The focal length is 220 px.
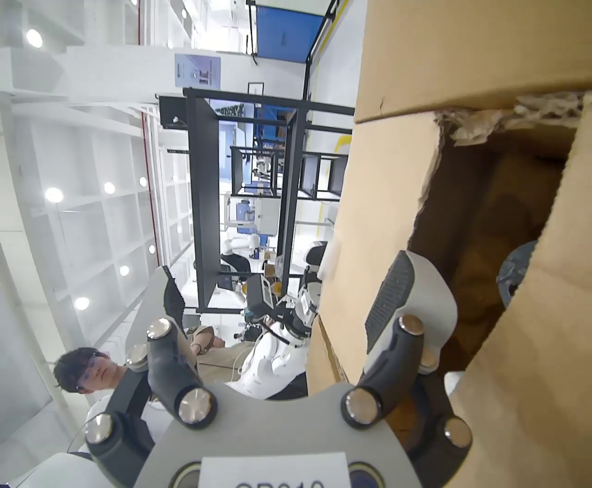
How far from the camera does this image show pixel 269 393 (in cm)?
49.0

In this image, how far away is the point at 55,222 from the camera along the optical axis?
3.191 m

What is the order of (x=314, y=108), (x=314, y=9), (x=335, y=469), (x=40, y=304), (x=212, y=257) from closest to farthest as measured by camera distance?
(x=335, y=469) → (x=314, y=108) → (x=212, y=257) → (x=314, y=9) → (x=40, y=304)

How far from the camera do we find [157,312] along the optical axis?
0.291ft

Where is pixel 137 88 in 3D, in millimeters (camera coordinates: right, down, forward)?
(-1971, -2099, 2751)

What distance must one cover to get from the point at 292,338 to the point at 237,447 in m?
0.380

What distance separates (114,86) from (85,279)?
3056mm

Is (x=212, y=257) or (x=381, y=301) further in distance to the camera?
(x=212, y=257)

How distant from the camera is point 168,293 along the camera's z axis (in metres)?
0.098

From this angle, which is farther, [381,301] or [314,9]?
[314,9]

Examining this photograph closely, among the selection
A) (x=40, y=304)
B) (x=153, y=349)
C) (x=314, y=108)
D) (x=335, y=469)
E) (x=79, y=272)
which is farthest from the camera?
(x=79, y=272)

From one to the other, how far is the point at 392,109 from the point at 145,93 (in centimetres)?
383.0

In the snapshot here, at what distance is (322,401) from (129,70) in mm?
4043

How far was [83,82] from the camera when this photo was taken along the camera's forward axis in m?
2.631

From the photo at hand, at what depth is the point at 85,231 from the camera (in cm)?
374.6

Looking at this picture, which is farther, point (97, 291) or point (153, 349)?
point (97, 291)

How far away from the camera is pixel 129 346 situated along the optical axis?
83 mm

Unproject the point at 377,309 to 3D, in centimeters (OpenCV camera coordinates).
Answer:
(3.6, 2.6, 9.1)

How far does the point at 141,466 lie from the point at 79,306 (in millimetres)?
4971

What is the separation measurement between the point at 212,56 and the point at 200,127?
2993mm

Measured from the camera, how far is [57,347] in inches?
124.43

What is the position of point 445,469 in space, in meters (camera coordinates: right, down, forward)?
(0.043, 0.060, 0.056)

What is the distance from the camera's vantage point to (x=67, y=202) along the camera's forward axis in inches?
132.82
